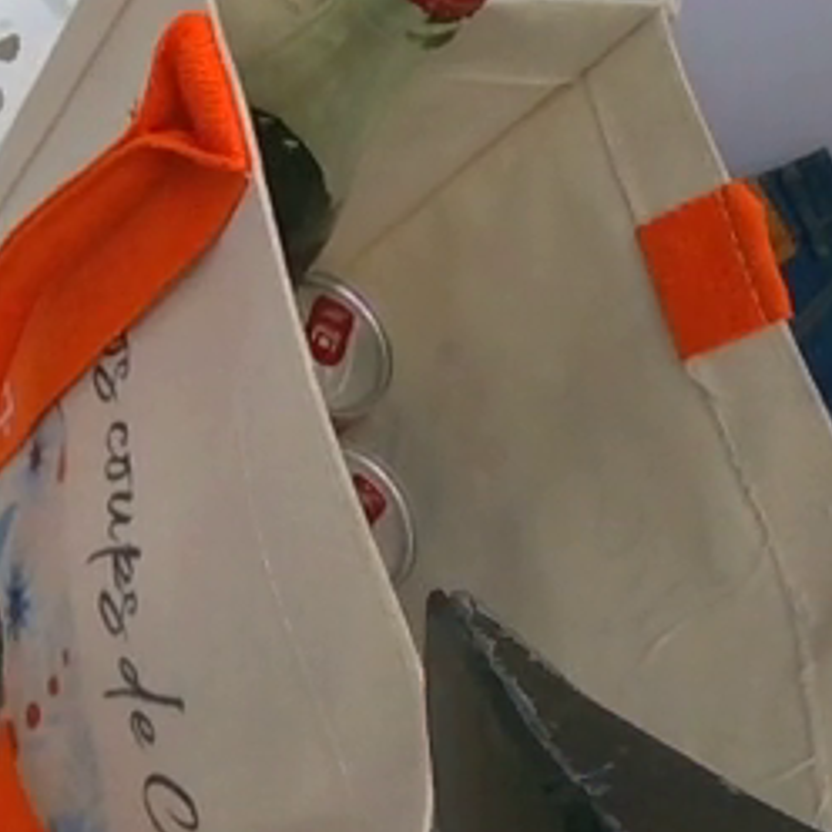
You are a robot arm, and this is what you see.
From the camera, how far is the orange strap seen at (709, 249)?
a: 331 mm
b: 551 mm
a
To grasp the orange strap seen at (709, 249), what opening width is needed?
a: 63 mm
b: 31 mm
b
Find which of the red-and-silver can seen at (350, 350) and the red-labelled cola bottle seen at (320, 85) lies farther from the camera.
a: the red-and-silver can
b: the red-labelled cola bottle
a
